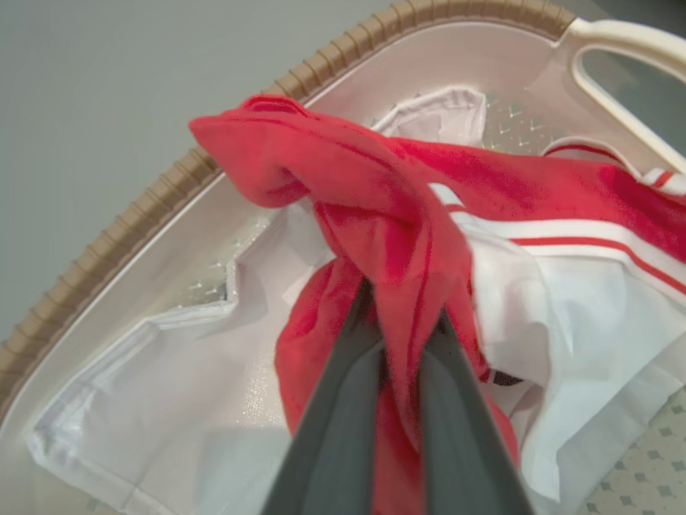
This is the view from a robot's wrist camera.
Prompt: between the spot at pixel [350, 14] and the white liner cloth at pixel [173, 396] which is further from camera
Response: The spot at pixel [350, 14] is farther.

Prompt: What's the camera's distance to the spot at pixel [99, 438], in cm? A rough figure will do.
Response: It's about 17 cm away.

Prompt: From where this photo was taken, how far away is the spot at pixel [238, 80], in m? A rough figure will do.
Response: Looks like 0.32 m.

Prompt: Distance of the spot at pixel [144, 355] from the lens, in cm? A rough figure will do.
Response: Approximately 18 cm.

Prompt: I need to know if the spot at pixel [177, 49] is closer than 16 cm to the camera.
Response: nope

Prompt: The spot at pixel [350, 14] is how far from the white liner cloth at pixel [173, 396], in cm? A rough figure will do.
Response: About 31 cm.

